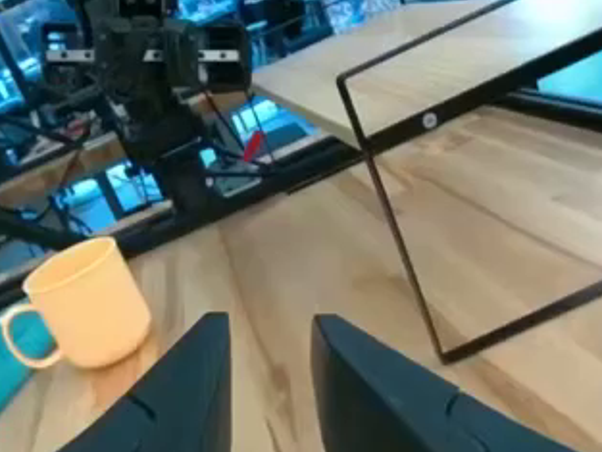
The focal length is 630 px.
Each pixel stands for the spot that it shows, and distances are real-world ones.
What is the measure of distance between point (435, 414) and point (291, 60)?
24.61 inches

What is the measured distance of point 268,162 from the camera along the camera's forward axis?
32.22 inches

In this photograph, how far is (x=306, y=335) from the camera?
0.46 meters

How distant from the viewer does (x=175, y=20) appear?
1.853 feet

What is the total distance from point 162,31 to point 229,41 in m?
0.06

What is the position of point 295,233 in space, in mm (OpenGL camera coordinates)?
(-8, -8, -643)

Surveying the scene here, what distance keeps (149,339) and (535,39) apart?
1.234ft

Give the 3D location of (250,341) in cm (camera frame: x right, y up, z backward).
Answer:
(-3.9, -8.8, -47.8)

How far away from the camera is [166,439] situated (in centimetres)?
6.2

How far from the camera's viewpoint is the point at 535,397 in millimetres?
333

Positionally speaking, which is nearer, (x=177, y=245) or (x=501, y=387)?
(x=501, y=387)

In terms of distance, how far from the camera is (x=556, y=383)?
1.106 ft

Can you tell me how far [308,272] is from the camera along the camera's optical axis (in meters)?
0.55

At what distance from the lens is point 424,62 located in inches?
16.59

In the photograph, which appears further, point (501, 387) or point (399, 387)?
point (501, 387)

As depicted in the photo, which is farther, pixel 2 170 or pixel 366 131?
pixel 2 170

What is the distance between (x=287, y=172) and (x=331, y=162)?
0.06 m

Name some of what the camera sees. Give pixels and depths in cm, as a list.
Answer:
- pale shelf board (537, 33): 37.7 cm
